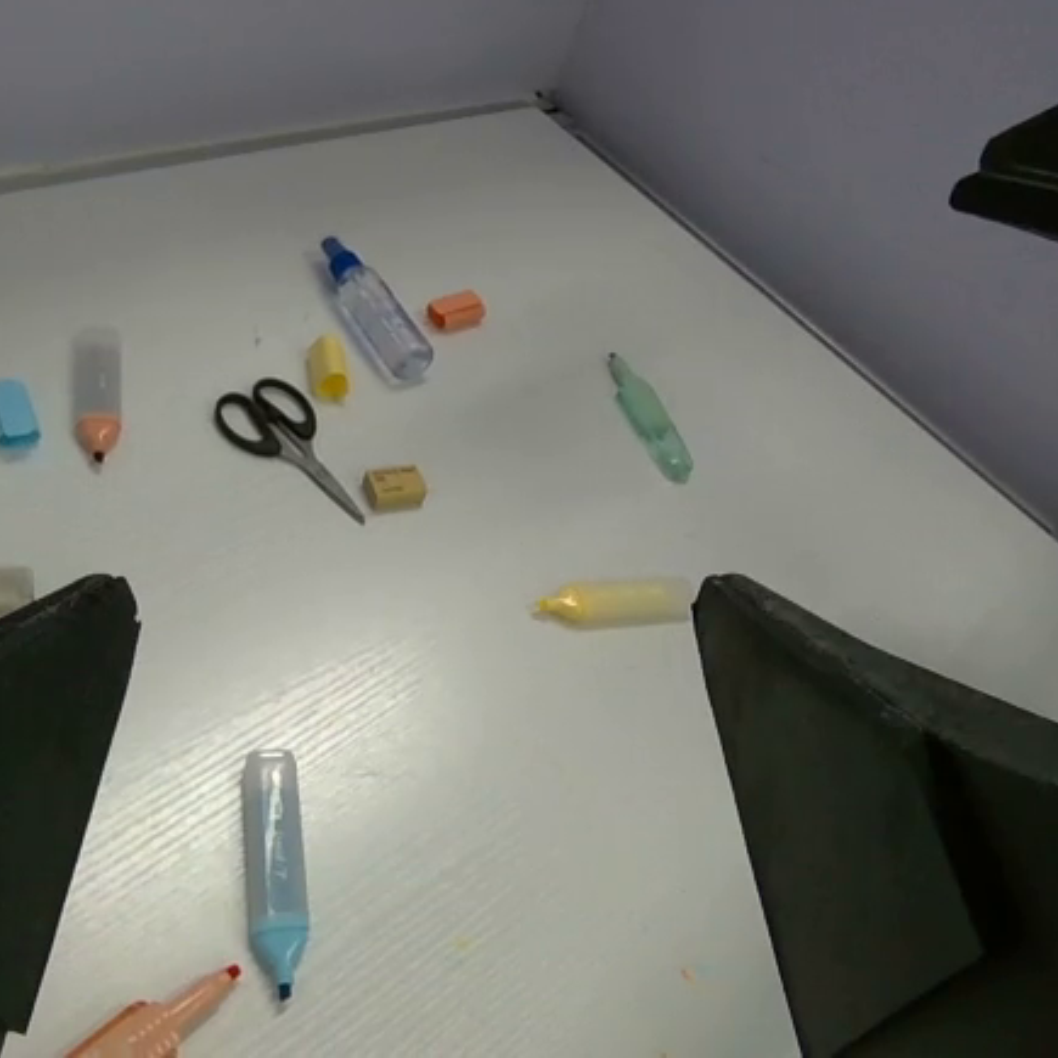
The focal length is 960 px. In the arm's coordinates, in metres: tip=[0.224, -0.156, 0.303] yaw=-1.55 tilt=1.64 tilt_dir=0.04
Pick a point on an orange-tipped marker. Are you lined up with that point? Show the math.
Orange-tipped marker: pixel (176, 1015)
Where the gripper would land if lowered straight down: (225, 1044)
Error right in the picture: about -0.020 m
Error up in the picture: about 0.006 m
Picture right, in the arm's axes = (cos(yaw), sin(yaw)) = (cos(-1.55), sin(-1.55)) = (0.021, -1.000)
Picture up, in the arm's axes = (-sin(yaw), cos(yaw)) = (1.000, 0.021)
Move = error right * picture right + error up * picture up = -0.020 * (0.021, -1.000) + 0.006 * (1.000, 0.021) = (0.006, 0.020) m
New position = tip + move = (0.224, -0.156) + (0.006, 0.020) = (0.230, -0.136) m
Length of the move = sqrt(0.006^2 + 0.020^2) = 0.021 m
Lined up (within 0.02 m)? 0.021 >= 0.02, so no
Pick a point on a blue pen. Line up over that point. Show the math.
Blue pen: pixel (273, 803)
Where the gripper would land if lowered straight down: (225, 1044)
Error right in the picture: about 0.006 m
Error up in the picture: about 0.092 m
Picture right, in the arm's axes = (cos(yaw), sin(yaw)) = (cos(-1.55), sin(-1.55)) = (0.021, -1.000)
Picture up, in the arm's axes = (-sin(yaw), cos(yaw)) = (1.000, 0.021)
Move = error right * picture right + error up * picture up = 0.006 * (0.021, -1.000) + 0.092 * (1.000, 0.021) = (0.092, -0.004) m
New position = tip + move = (0.224, -0.156) + (0.092, -0.004) = (0.316, -0.160) m
Length of the move = sqrt(0.092^2 + (-0.004)^2) = 0.092 m
Already lined up (within 0.02 m)? 0.092 >= 0.02, so no
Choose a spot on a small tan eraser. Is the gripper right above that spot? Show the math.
Small tan eraser: pixel (397, 487)
Where the gripper would land if lowered straight down: (225, 1044)
Error right in the picture: about 0.052 m
Error up in the picture: about 0.287 m
Picture right, in the arm's axes = (cos(yaw), sin(yaw)) = (cos(-1.55), sin(-1.55)) = (0.021, -1.000)
Picture up, in the arm's axes = (-sin(yaw), cos(yaw)) = (1.000, 0.021)
Move = error right * picture right + error up * picture up = 0.052 * (0.021, -1.000) + 0.287 * (1.000, 0.021) = (0.288, -0.046) m
New position = tip + move = (0.224, -0.156) + (0.288, -0.046) = (0.512, -0.202) m
Length of the move = sqrt(0.288^2 + (-0.046)^2) = 0.292 m
Lined up (within 0.02 m)? 0.292 >= 0.02, so no
